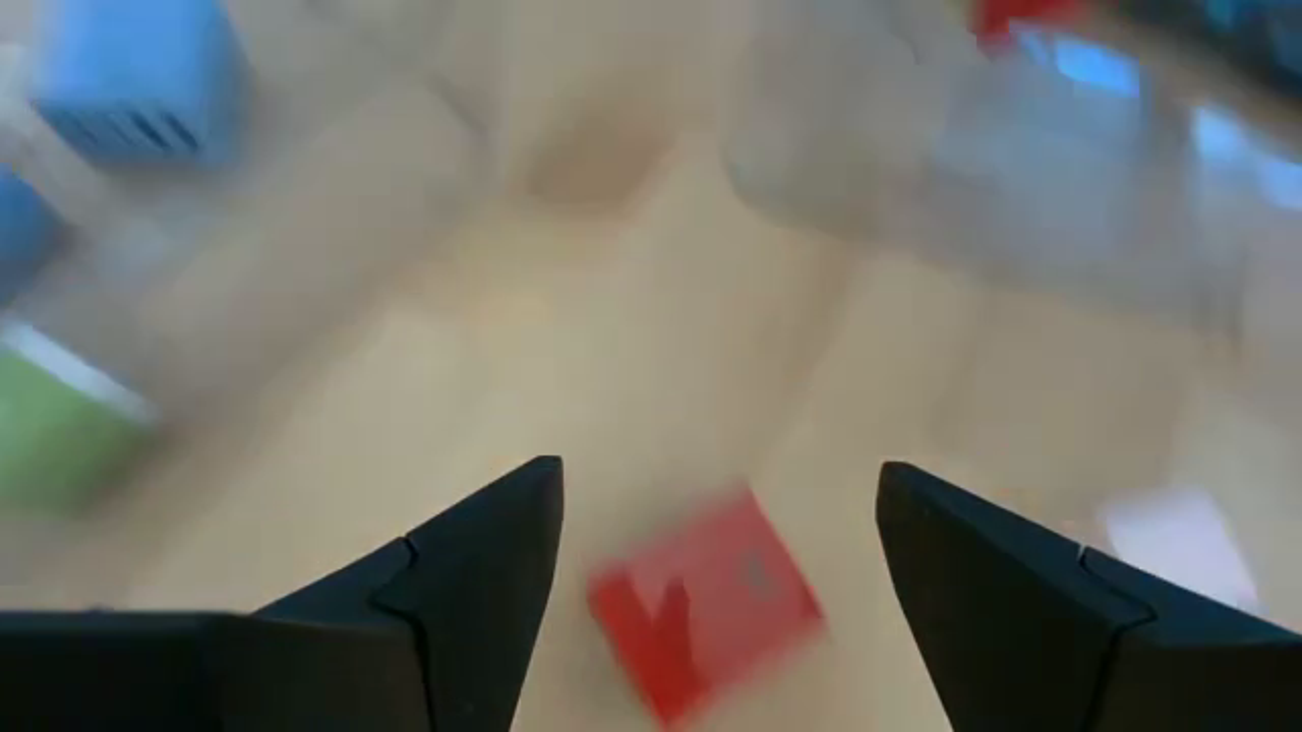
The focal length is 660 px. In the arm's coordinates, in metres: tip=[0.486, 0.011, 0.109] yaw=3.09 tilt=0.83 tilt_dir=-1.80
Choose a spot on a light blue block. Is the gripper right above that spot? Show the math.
Light blue block: at (137, 74)
Where the gripper would land: (636, 572)
Error right in the picture ≈ -0.173 m
Error up in the picture ≈ 0.155 m
Picture right, in the arm's axes = (cos(yaw), sin(yaw)) = (cos(3.09), sin(3.09)) = (-0.999, 0.052)
Picture up, in the arm's axes = (-sin(yaw), cos(yaw)) = (-0.052, -0.999)
Move = error right × picture right + error up × picture up = -0.173 × (-0.999, 0.052) + 0.155 × (-0.052, -0.999) = (0.165, -0.164) m
Target = tip + move = (0.486, 0.011) + (0.165, -0.164) = (0.651, -0.153) m
Length of the move = √(0.165² + (-0.164)²) = 0.233 m
Lined up (within 0.02 m)? 0.233 ≥ 0.02, so no
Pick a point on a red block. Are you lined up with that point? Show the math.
Red block: at (702, 606)
Where the gripper would land: (636, 572)
Error right in the picture ≈ 0.018 m
Error up in the picture ≈ -0.009 m
Picture right, in the arm's axes = (cos(yaw), sin(yaw)) = (cos(3.09), sin(3.09)) = (-0.999, 0.052)
Picture up, in the arm's axes = (-sin(yaw), cos(yaw)) = (-0.052, -0.999)
Move = error right × picture right + error up × picture up = 0.018 × (-0.999, 0.052) + (-0.009) × (-0.052, -0.999) = (-0.018, 0.010) m
Target = tip + move = (0.486, 0.011) + (-0.018, 0.010) = (0.468, 0.021) m
Length of the move = √((-0.018)² + 0.010²) = 0.021 m
Lined up (within 0.02 m)? 0.021 ≥ 0.02, so no
